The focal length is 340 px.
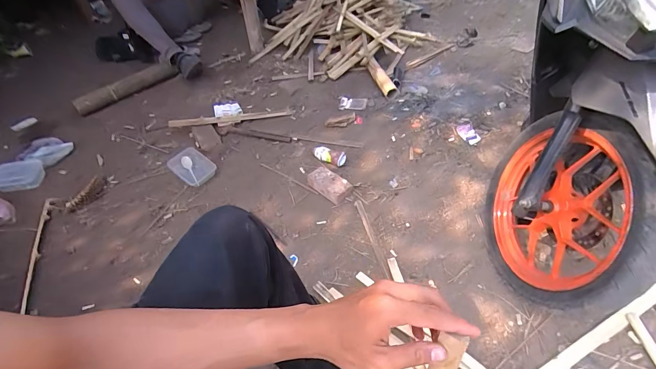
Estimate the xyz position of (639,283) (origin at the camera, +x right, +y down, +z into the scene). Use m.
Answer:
(0.568, 0.181, 0.629)

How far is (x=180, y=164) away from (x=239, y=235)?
1.062 meters

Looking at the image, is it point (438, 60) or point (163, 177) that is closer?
point (163, 177)

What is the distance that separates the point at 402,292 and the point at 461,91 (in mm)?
1554

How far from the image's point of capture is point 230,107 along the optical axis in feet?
5.470

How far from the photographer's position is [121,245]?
1143 mm

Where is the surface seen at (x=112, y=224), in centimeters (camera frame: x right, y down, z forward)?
(-76.3, 14.0, 122.0)

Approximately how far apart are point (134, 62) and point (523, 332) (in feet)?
7.533

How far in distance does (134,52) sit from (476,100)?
6.466 ft

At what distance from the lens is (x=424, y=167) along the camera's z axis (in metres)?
1.297

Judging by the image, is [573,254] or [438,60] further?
[438,60]

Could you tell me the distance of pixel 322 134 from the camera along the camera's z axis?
149.9 centimetres

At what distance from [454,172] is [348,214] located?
1.446ft

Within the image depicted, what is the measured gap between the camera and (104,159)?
4.903 ft

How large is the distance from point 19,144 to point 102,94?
0.439m

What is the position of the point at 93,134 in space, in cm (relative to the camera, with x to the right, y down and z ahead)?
(-115.0, -24.3, 168.9)

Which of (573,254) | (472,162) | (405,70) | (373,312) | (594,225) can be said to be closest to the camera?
(373,312)

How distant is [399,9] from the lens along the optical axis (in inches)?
91.17

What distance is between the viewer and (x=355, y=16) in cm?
220.5

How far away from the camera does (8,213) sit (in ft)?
4.152

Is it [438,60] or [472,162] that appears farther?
[438,60]

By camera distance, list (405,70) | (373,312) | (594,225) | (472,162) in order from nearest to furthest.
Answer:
(373,312) → (594,225) → (472,162) → (405,70)

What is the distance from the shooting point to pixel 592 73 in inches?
27.16
